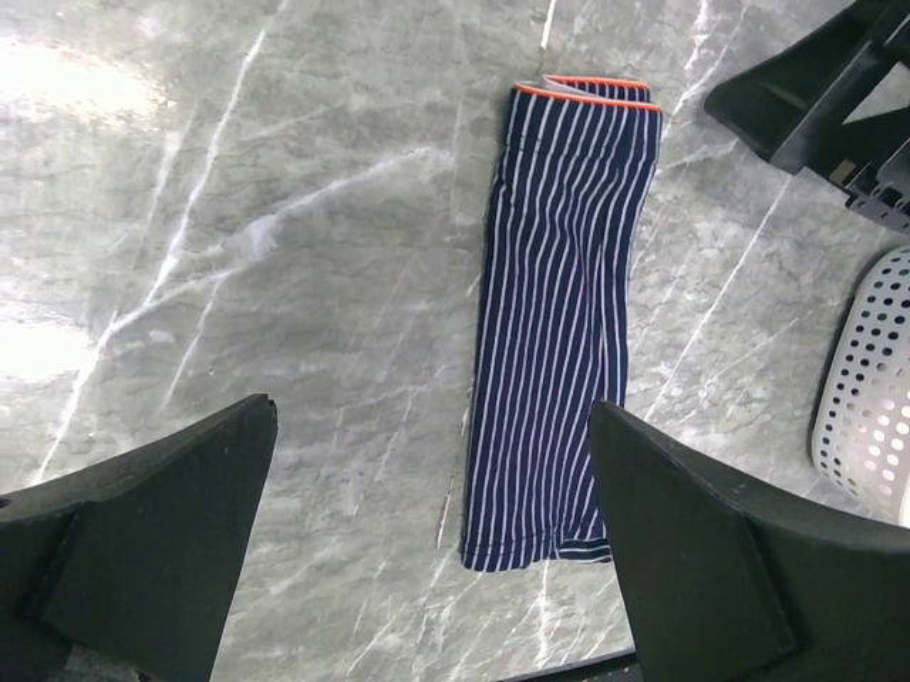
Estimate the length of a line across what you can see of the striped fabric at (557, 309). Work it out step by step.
Physical size ~ 26.4 cm
Edges: (528, 565), (585, 79)
Size in the image = sqrt((585 - 528)**2 + (565 - 79)**2) = 489 px
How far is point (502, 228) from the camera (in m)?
0.264
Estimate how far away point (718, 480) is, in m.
0.090
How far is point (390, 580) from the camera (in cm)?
30.0
